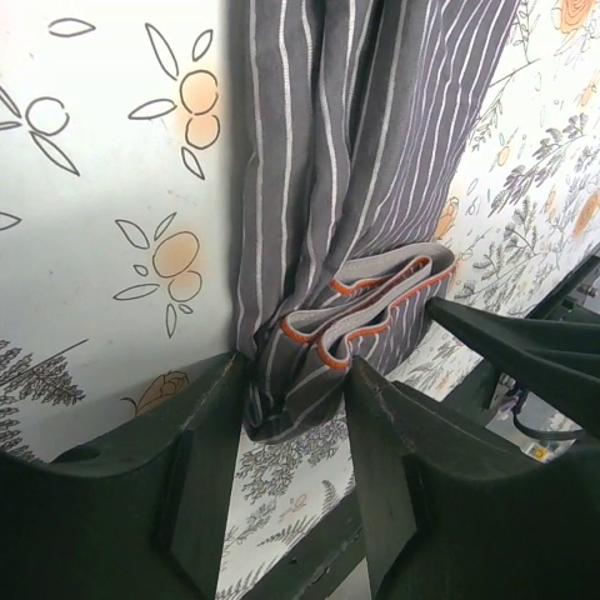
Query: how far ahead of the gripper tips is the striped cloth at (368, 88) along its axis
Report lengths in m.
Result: That'd be 0.037m.
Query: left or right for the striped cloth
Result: Right, as far as I can tell.
